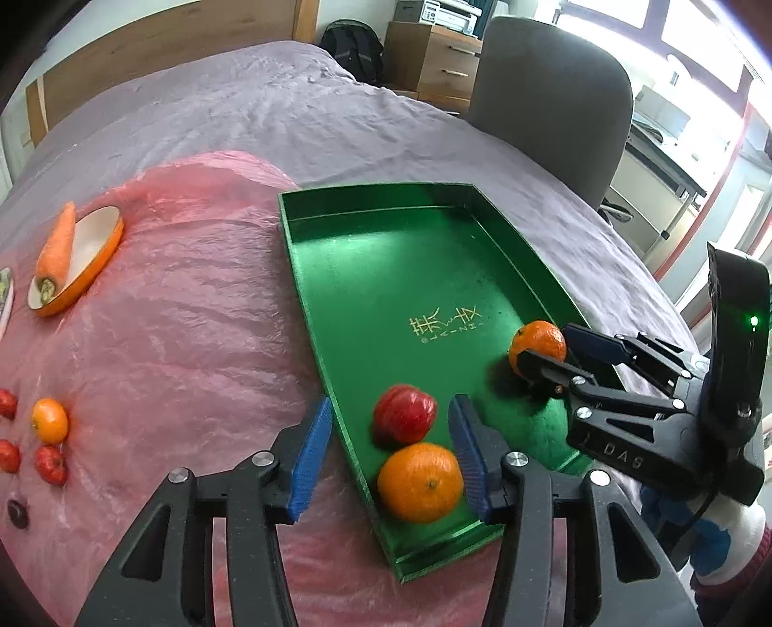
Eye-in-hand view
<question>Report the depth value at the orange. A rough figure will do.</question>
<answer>Roughly 0.13 m</answer>
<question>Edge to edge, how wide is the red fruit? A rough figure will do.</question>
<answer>Roughly 0.03 m</answer>
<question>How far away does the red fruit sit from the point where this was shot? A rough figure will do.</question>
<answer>Roughly 0.15 m</answer>
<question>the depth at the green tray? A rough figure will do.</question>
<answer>Roughly 0.25 m</answer>
